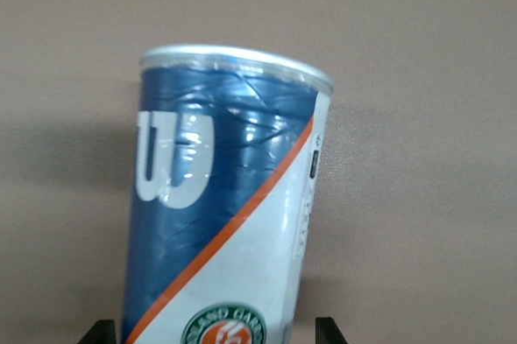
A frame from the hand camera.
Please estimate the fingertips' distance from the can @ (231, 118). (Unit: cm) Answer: About 10.6 cm straight-line.
